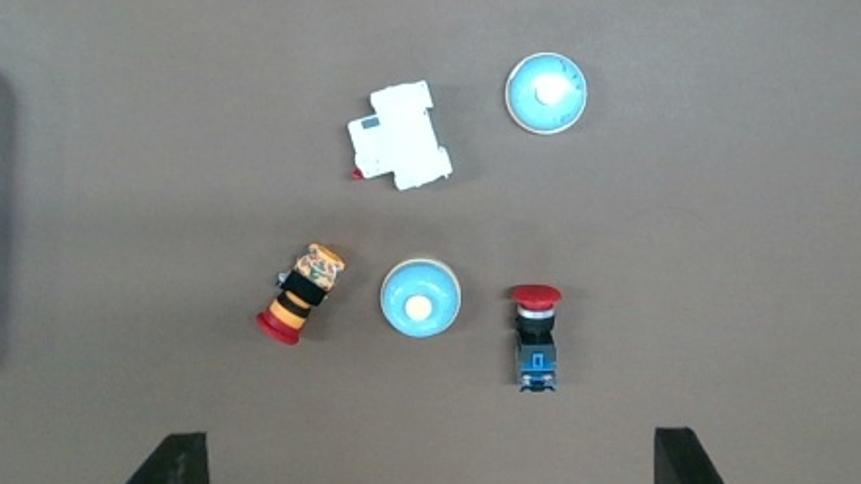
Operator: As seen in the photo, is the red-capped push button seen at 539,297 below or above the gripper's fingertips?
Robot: The red-capped push button seen at 539,297 appears above the gripper's fingertips in the photo.
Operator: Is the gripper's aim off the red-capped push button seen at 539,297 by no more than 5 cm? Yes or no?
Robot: No
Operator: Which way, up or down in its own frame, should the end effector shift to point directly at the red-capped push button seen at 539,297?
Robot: For pointing at the red-capped push button seen at 539,297, the required vertical shift in the tool frame is down.
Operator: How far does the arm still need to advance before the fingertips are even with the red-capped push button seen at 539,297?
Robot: Projected onto the approach axis, the distance from the fingertips to the red-capped push button seen at 539,297 comes to 41.7 cm.
